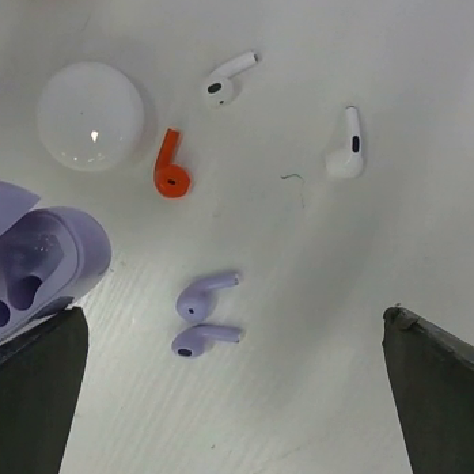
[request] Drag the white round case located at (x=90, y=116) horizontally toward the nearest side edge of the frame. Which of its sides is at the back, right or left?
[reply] right
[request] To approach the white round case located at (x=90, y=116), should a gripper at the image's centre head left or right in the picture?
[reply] left
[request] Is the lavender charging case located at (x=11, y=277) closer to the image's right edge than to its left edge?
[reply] no
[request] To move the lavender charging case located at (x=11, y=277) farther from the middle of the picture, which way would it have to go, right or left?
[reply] left
